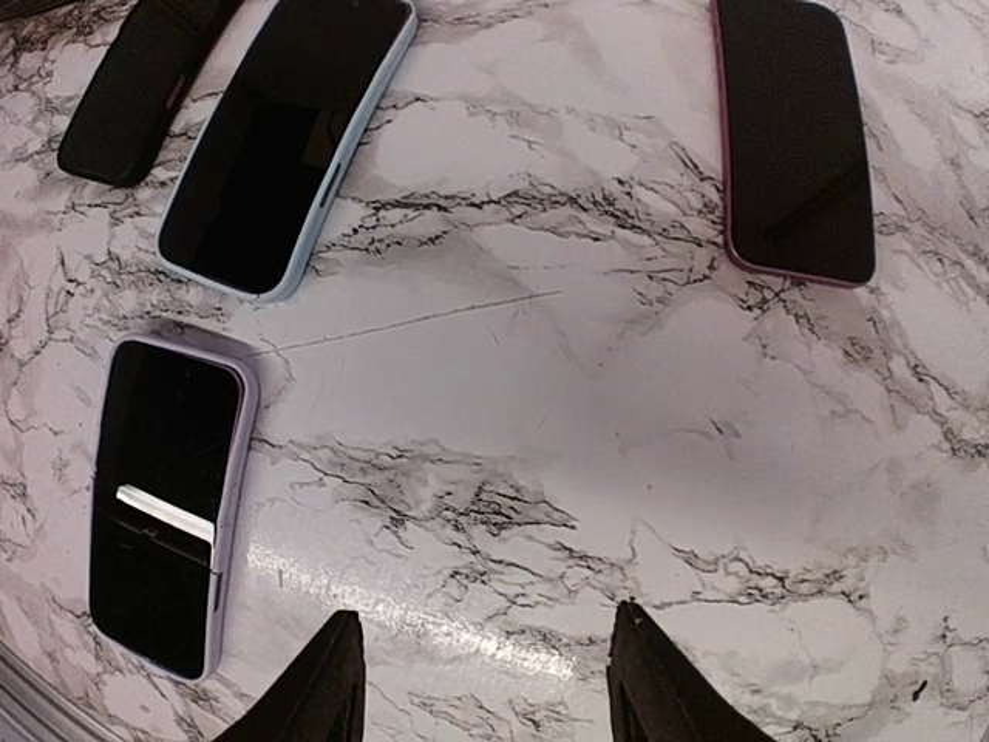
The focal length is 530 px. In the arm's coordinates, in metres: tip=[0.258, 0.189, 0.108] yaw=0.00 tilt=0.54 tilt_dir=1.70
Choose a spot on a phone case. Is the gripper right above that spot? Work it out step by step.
Phone case: at (159, 50)
Going straight down, the gripper lands at: (506, 529)
Error right in the picture ≈ -0.173 m
Error up in the picture ≈ 0.230 m
Picture right, in the arm's axes = (cos(yaw), sin(yaw)) = (cos(0.00), sin(0.00)) = (1.000, 0.000)
Picture up, in the arm's axes = (-sin(yaw), cos(yaw)) = (0.000, 1.000)
Move = error right × picture right + error up × picture up = -0.173 × (1.000, 0.000) + 0.230 × (0.000, 1.000) = (-0.173, 0.230) m
Goal = tip + move = (0.258, 0.189) + (-0.173, 0.230) = (0.085, 0.419) m
Distance to move = √((-0.173)² + 0.230²) = 0.288 m
Lined up (within 0.02 m)? 0.288 ≥ 0.02, so no
